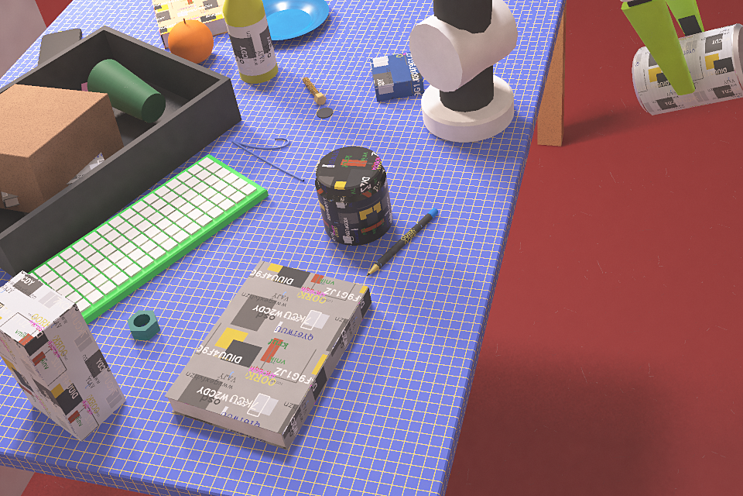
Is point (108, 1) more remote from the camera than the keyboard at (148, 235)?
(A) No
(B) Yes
(B)
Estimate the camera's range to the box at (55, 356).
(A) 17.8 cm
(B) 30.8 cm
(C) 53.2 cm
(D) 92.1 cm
(D)
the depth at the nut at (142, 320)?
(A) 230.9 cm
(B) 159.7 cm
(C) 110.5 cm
(C)
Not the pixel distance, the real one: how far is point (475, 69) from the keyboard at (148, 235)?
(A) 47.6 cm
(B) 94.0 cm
(A)
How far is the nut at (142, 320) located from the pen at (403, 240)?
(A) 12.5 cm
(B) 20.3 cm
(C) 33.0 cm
(C)
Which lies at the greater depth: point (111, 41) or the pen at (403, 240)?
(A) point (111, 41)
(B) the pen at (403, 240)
(A)
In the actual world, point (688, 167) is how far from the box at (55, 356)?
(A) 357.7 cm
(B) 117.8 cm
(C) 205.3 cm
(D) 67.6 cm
(C)
